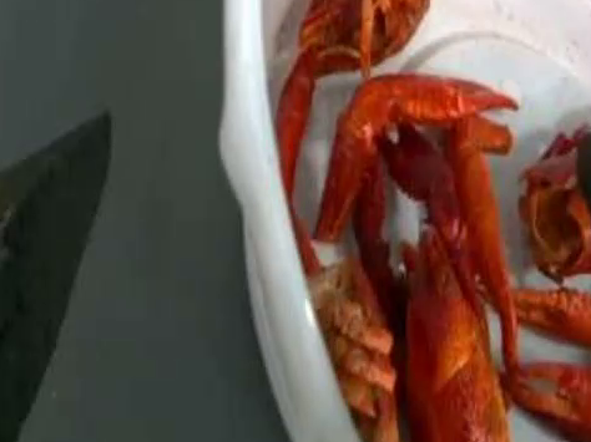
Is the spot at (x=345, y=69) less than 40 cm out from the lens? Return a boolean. True
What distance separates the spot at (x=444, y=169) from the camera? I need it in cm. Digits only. 17.3
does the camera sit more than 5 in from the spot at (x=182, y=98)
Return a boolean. True
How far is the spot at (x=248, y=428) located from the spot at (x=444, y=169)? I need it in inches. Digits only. 3.2
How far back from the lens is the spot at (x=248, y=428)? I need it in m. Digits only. 0.182
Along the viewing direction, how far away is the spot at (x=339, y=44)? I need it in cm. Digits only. 18.3
